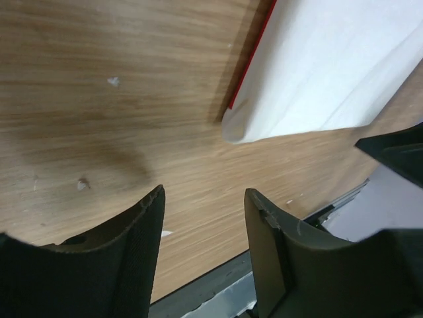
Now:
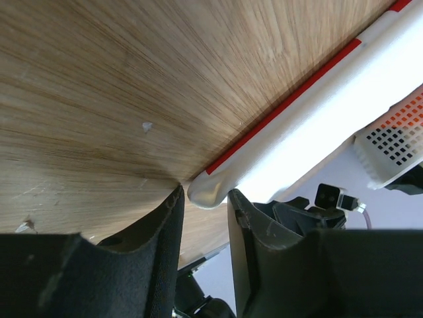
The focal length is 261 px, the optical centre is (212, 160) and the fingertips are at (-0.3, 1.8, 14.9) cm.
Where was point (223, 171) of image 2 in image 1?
[244, 102]
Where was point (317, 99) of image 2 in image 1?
out of view
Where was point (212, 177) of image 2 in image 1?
[236, 111]
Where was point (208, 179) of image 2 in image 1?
[234, 114]
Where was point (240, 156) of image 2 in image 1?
[250, 78]
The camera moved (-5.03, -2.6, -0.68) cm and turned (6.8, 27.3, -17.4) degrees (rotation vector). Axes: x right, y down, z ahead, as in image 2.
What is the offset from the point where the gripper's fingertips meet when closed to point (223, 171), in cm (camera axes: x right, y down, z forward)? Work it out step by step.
In image 1: (244, 102)
Lens distortion: small
Corrected for the turn = (244, 102) rotated by (-6.8, -27.3, 17.4) degrees = (130, 125)
Shift in x = 130 - 223 = -93 px
Pixels from centre = 130 - 212 = -82 px
Depth = (focal length * move right - pixels from centre * move ahead) / shift = (261 * (-5.03) - (-82) * (-0.68)) / (-93) = (-1312.83 - 55.76) / (-93) = -1368.59 / (-93) = 14.7 cm
Right of the camera = (x - centre x) * depth / focal length = (223 - 212) * 14.7 / 261 = 0.6 cm
Down from the camera = (y - centre y) * depth / focal length = (171 - 160) * 14.7 / 261 = 0.6 cm
From the fingertips = (right, down, depth) - fingertips = (0.6, 0.6, 14.7) - (-0.3, 1.8, 14.9) = (0.9, -1.2, -0.2) cm
Between the fingers? maybe
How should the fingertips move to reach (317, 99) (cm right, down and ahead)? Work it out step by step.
In image 1: out of view, so can't triangulate
Depth by eye: about 13.2 cm
Right of the camera = (x - centre x) * depth / focal length = (317 - 212) * 13.2 / 261 = 5.3 cm
Down from the camera = (y - centre y) * depth / focal length = (99 - 160) * 13.2 / 261 = -3.1 cm
From the fingertips = (right, down, depth) - fingertips = (5.3, -3.1, 13.2) - (-0.3, 1.8, 14.9) = (5.6, -4.9, -1.7) cm
Between the fingers? no
